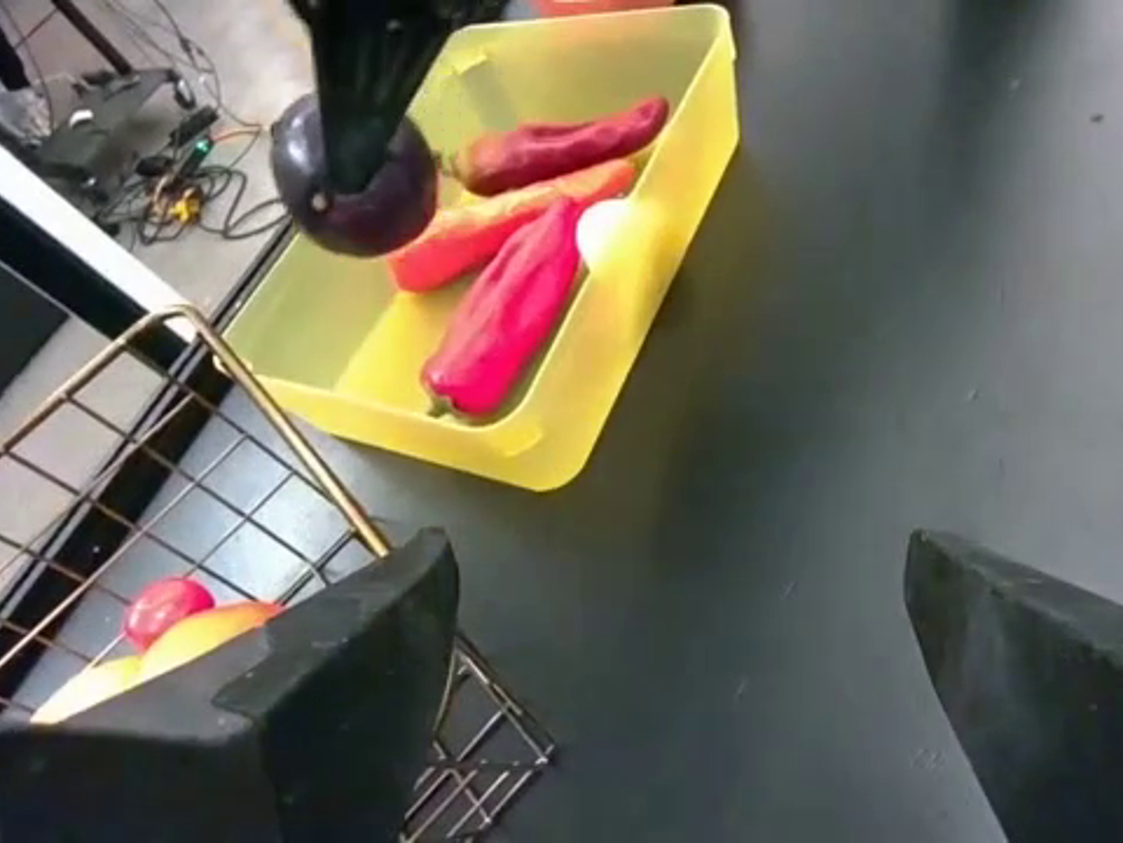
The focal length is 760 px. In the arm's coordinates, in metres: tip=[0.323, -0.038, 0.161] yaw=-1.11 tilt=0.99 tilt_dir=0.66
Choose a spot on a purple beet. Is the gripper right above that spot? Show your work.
Purple beet: pixel (363, 223)
Where the gripper would land: (803, 778)
Error right in the picture: about -0.133 m
Error up in the picture: about 0.189 m
Picture right, in the arm's axes = (cos(yaw), sin(yaw)) = (cos(-1.11), sin(-1.11)) = (0.445, -0.896)
Picture up, in the arm's axes = (-sin(yaw), cos(yaw)) = (0.896, 0.445)
Move = error right * picture right + error up * picture up = -0.133 * (0.445, -0.896) + 0.189 * (0.896, 0.445) = (0.110, 0.203) m
New position = tip + move = (0.323, -0.038) + (0.110, 0.203) = (0.433, 0.165) m
Distance to move = sqrt(0.110^2 + 0.203^2) = 0.231 m
Lined up (within 0.02 m)? 0.231 >= 0.02, so no
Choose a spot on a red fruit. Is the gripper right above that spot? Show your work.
Red fruit: pixel (176, 598)
Where the gripper would land: (803, 778)
Error right in the picture: about -0.239 m
Error up in the picture: about 0.073 m
Picture right, in the arm's axes = (cos(yaw), sin(yaw)) = (cos(-1.11), sin(-1.11)) = (0.445, -0.896)
Picture up, in the arm's axes = (-sin(yaw), cos(yaw)) = (0.896, 0.445)
Move = error right * picture right + error up * picture up = -0.239 * (0.445, -0.896) + 0.073 * (0.896, 0.445) = (-0.041, 0.247) m
New position = tip + move = (0.323, -0.038) + (-0.041, 0.247) = (0.282, 0.209) m
Distance to move = sqrt((-0.041)^2 + 0.247^2) = 0.250 m
Lined up (within 0.02 m)? 0.250 >= 0.02, so no
